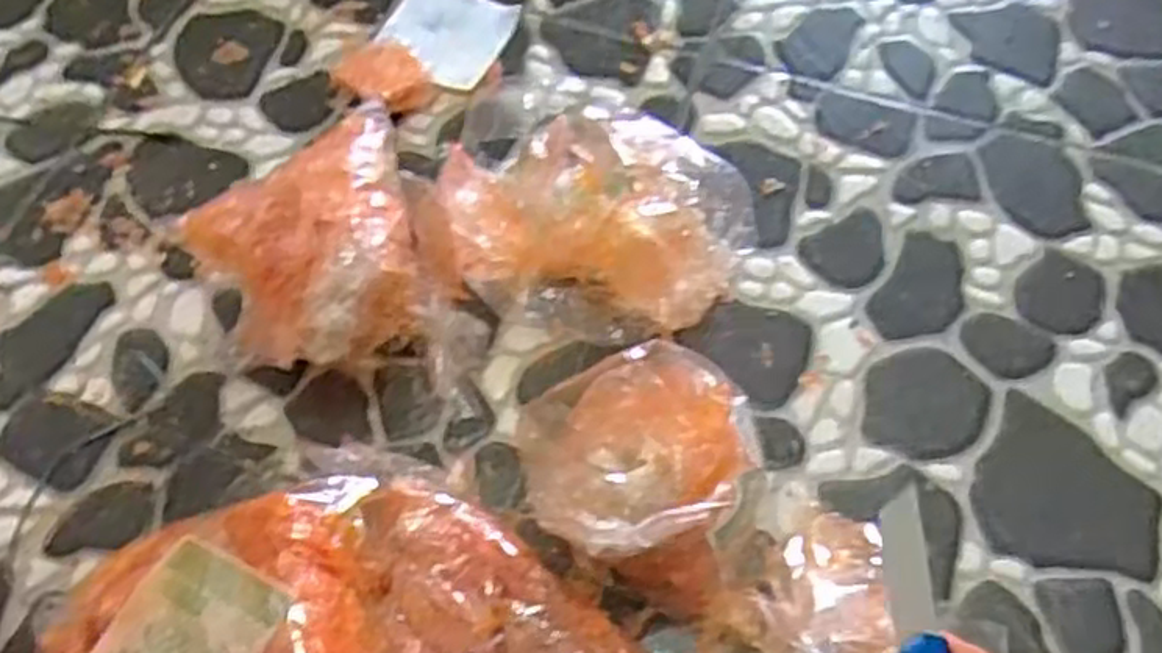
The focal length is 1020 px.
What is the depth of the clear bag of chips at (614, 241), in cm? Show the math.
Opposite edges: (447, 227), (754, 227)
Actual size: about 19.3 cm
Apparent size = 754 - 447 = 307 px
Depth = focal length * actual size / apparent size = 1020 * 19.3 / 307 = 64.1 cm
